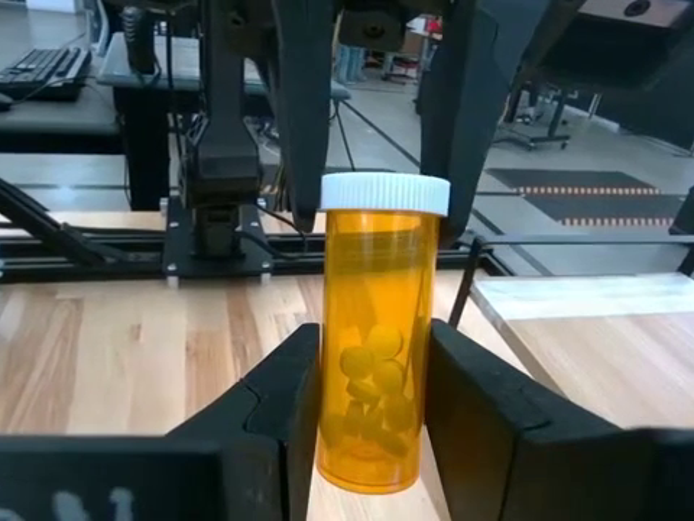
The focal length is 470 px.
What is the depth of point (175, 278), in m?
0.53
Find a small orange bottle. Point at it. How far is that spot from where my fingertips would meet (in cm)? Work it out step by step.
Where the fingertips would meet: pixel (367, 342), depth ≈ 10.9 cm
Small orange bottle: pixel (383, 207), depth ≈ 8.9 cm
Ahead = object depth - fingertip depth = 8.9 - 10.9 = -2.0 cm
Right of the fingertips ≈ 0.1 cm
Down from the fingertips ≈ -2.9 cm
Total distance = sqrt(ahead^2 + right^2 + down^2) = sqrt((-2.0)^2 + 0.1^2 + (-2.9)^2) = 3.5 cm
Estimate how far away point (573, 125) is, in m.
5.15
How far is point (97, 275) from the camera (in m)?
0.53
